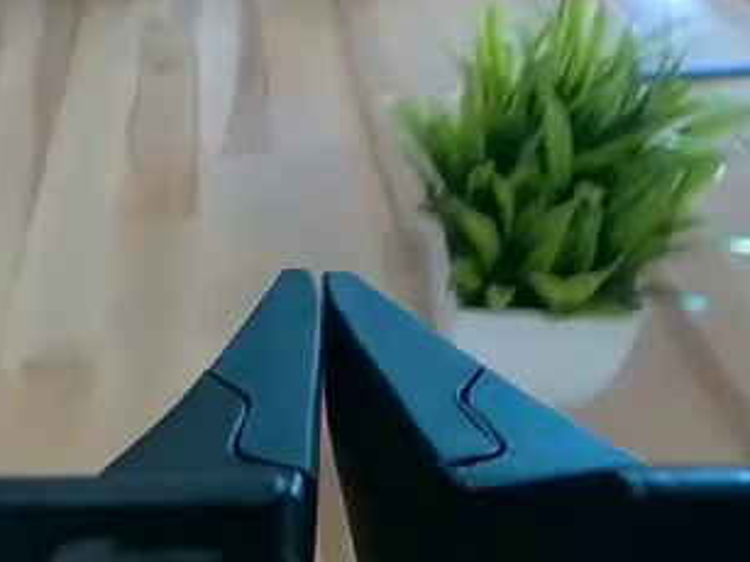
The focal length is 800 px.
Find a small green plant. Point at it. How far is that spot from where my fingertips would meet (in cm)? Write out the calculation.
Where the fingertips would meet: at (336, 314), depth ≈ 10.9 cm
Small green plant: at (570, 184), depth ≈ 24.7 cm
Ahead = object depth - fingertip depth = 24.7 - 10.9 = 13.8 cm
Right of the fingertips ≈ 8.6 cm
Down from the fingertips ≈ -1.7 cm
Total distance = √(ahead² + right² + down²) = √(13.8² + 8.6² + (-1.7)²) = 16.3 cm
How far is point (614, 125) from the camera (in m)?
0.245
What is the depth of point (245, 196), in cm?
42.8
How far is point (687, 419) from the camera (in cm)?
31.4
